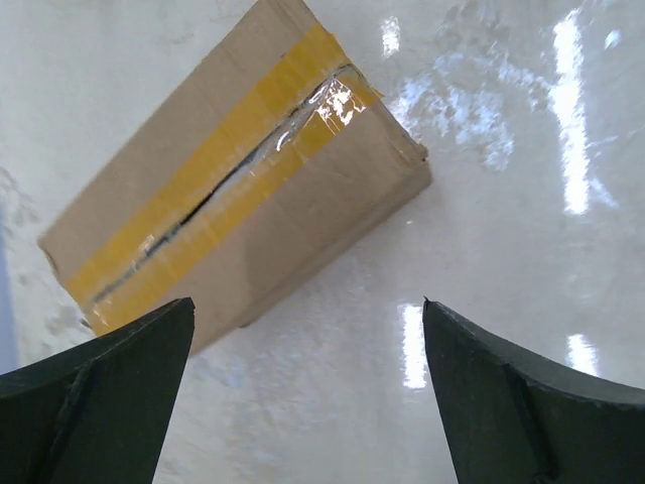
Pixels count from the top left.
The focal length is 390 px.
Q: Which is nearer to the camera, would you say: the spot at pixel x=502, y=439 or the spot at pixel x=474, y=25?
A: the spot at pixel x=502, y=439
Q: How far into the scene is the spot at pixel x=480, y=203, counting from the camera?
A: Maybe 0.290 m.
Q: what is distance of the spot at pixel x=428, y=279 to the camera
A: Maybe 0.304 m.
